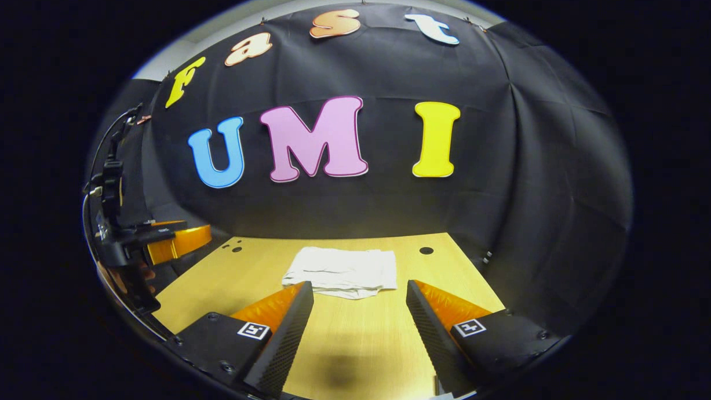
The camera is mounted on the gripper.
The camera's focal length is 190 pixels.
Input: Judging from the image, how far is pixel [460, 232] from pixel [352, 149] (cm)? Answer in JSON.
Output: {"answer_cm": 62.7}
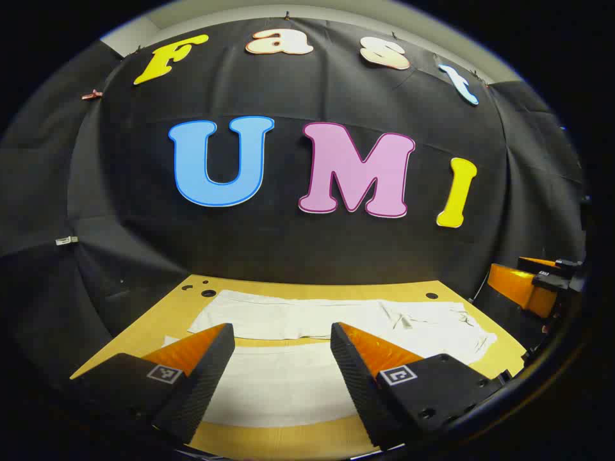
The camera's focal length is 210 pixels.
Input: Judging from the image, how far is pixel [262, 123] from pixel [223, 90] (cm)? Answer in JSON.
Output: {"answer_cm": 19.3}
